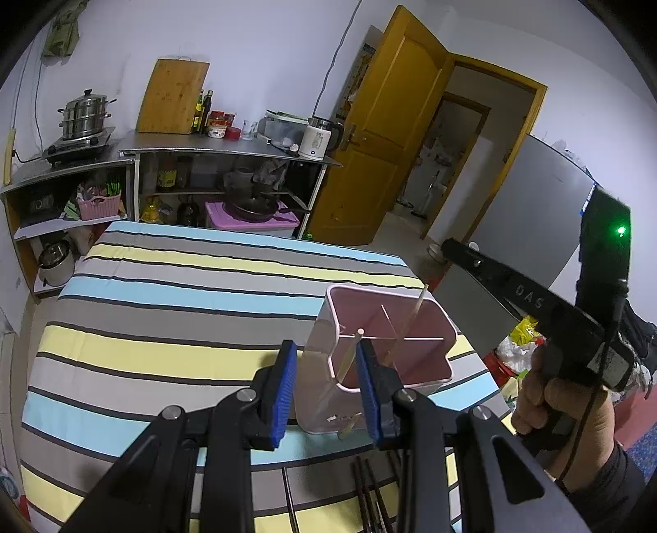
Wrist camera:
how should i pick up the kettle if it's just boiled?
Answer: by its handle, keeping it upright
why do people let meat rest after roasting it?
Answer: resting helps the meat hold on to its juices when you slice it.
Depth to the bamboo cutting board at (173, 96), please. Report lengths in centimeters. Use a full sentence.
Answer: The bamboo cutting board at (173, 96) lies at roughly 86.5 centimetres from the camera.
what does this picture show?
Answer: a kitchen with a striped table in front, a pink divided holder on it, and black gripper arms with blue tips reaching in.
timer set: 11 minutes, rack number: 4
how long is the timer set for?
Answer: 11 minutes
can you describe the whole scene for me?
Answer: it's a home kitchen with a table covered in a striped cloth, and a pink holder with compartments sits on top. behind it are shelves and counters with pots, bottles and a wooden board, next to an open wooden door. a hand on the right is holding a black device, and two blue-tipped gripper fingers reach in from the bottom.
